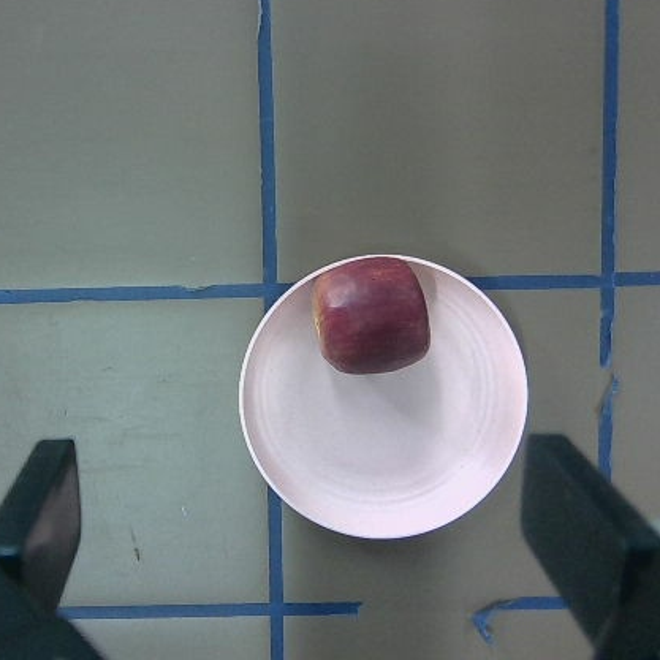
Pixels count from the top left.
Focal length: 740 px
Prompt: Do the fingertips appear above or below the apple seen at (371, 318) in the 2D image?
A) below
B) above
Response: A

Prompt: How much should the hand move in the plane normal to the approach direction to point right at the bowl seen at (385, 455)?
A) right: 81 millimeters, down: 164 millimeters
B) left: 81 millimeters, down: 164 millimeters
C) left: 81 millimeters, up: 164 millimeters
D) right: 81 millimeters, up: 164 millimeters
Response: A

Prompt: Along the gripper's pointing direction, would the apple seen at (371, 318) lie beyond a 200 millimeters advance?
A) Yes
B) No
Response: A

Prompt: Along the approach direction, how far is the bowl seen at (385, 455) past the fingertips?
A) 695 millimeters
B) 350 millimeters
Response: B

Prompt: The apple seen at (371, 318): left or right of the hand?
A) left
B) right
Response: B

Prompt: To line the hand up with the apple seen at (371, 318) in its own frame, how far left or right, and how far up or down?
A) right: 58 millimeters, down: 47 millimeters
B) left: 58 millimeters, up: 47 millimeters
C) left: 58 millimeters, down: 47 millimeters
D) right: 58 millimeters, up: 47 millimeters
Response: A

